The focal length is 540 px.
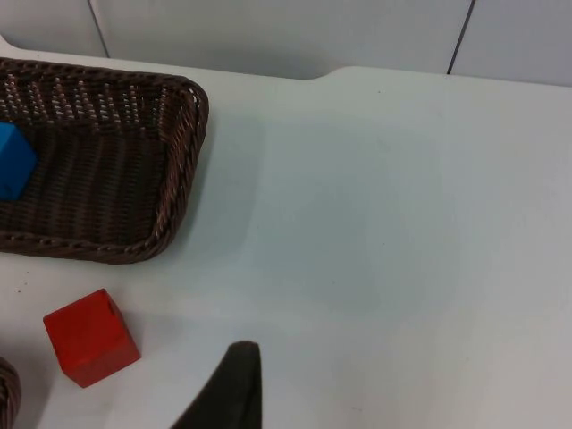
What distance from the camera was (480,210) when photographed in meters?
0.52

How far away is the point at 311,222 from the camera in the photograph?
0.51 meters

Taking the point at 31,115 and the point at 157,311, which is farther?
the point at 31,115

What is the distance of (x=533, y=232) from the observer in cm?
50.6

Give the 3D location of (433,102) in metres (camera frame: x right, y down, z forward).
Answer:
(0.160, -0.137, 0.587)

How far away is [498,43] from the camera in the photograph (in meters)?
0.56

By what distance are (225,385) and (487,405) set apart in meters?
0.39

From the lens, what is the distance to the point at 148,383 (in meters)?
0.44

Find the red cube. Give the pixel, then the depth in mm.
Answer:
(92, 336), 406 mm

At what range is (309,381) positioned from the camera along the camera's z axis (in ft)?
1.43

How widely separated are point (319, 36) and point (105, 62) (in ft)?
0.79

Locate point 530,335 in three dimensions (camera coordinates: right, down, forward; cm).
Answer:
(20.3, 8.8, 45.6)

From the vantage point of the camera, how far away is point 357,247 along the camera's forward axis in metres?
0.50

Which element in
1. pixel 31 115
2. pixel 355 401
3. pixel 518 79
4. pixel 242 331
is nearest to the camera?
pixel 355 401

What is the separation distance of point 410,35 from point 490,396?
359 mm

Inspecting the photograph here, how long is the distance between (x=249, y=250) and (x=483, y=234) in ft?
0.71

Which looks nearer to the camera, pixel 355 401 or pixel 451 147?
pixel 355 401

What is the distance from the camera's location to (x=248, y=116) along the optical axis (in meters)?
0.58
